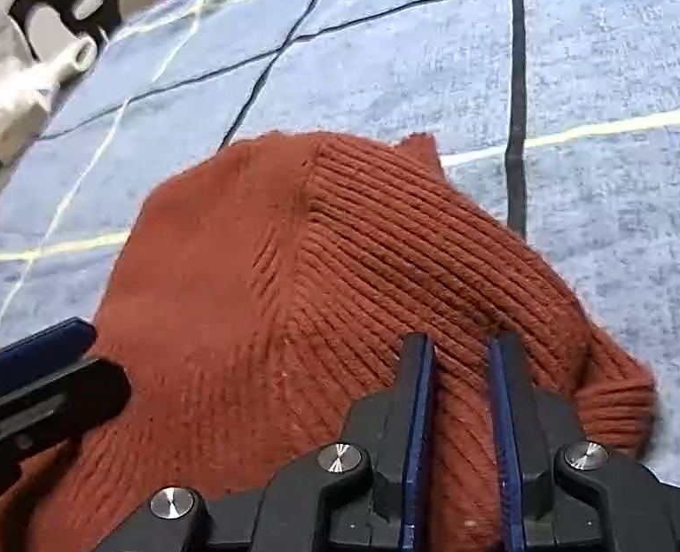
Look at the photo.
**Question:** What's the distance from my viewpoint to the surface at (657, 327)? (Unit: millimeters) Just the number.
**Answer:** 122

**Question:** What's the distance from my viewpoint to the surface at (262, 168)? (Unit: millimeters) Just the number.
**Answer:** 202

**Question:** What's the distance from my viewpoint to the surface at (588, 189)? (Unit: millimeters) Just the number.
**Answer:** 158

